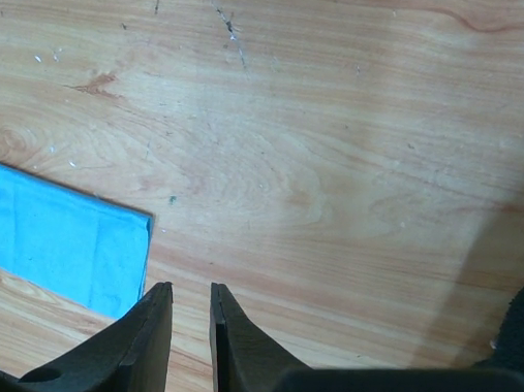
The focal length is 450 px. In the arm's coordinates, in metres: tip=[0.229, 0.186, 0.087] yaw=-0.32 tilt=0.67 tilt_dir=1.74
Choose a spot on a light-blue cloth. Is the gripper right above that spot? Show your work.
Light-blue cloth: at (55, 235)
Spot straight below the gripper: (248, 236)
Gap right in the image ≈ -0.112 m
Gap up in the image ≈ -0.010 m
Image right, in the arm's axes = (cos(yaw), sin(yaw)) = (cos(-0.32), sin(-0.32)) = (0.949, -0.315)
Image up, in the arm's axes = (-sin(yaw), cos(yaw)) = (0.315, 0.949)
Move = gap right * image right + gap up * image up = -0.112 * (0.949, -0.315) + (-0.010) * (0.315, 0.949) = (-0.109, 0.026) m
Goal = tip + move = (0.229, 0.186) + (-0.109, 0.026) = (0.120, 0.212) m
Distance to move = sqrt((-0.109)^2 + 0.026^2) = 0.112 m
Lined up (within 0.02 m)? 0.112 >= 0.02, so no
